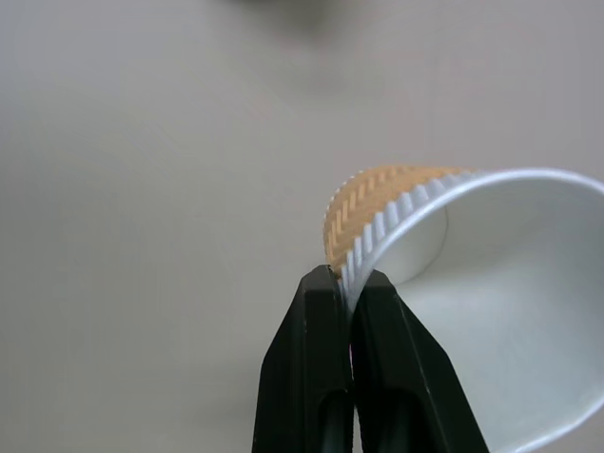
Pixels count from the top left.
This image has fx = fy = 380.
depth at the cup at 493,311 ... 116 mm
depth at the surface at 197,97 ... 248 mm
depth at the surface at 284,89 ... 266 mm
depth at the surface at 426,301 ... 132 mm
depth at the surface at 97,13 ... 218 mm
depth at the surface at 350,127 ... 286 mm
